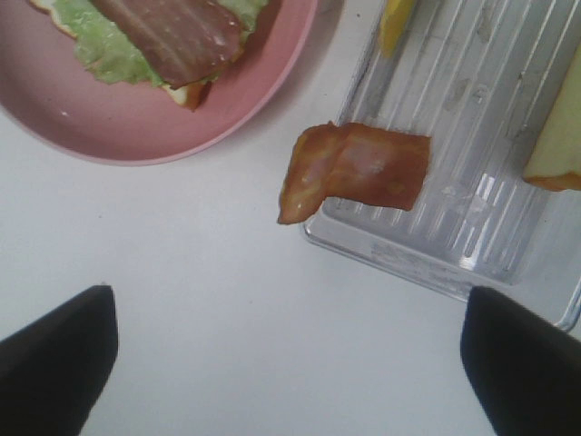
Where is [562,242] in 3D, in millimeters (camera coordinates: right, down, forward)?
(150, 23, 254)

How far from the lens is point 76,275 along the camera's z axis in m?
0.29

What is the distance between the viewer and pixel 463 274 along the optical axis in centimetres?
26.1

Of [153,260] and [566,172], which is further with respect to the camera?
[153,260]

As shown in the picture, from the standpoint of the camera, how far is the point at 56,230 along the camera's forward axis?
0.28 meters

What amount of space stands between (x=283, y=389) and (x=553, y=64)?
23.9 cm

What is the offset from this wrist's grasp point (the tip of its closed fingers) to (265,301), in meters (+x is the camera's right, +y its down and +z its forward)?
(-0.016, 0.029, 0.154)

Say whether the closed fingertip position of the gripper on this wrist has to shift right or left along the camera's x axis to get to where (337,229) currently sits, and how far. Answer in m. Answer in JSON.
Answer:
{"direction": "right", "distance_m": 0.027}

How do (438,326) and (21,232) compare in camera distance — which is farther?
(21,232)

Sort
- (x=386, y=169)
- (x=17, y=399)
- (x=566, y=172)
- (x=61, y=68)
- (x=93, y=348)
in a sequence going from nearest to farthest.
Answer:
1. (x=17, y=399)
2. (x=93, y=348)
3. (x=566, y=172)
4. (x=386, y=169)
5. (x=61, y=68)

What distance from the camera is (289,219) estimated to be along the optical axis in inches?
7.55

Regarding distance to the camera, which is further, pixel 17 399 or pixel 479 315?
pixel 479 315

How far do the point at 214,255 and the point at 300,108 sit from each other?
101 mm

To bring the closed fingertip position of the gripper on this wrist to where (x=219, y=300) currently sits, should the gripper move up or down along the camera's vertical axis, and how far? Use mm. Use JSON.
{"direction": "down", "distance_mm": 29}

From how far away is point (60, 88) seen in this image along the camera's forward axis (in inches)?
10.52

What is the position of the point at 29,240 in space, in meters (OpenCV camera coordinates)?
(-0.164, 0.024, 0.287)

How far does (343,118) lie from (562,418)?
0.20 meters

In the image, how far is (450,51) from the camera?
250 mm

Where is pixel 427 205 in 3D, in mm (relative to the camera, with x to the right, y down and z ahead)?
(77, 2, 259)

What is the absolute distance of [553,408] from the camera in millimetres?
86

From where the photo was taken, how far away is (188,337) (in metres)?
0.28

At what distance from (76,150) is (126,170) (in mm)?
33

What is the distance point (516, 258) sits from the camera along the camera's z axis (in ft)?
0.84

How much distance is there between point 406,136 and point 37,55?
218 millimetres

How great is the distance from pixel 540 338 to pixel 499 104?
0.616 feet

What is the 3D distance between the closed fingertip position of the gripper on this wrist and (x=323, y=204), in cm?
14.8

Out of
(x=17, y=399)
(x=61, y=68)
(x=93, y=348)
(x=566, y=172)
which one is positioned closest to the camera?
(x=17, y=399)
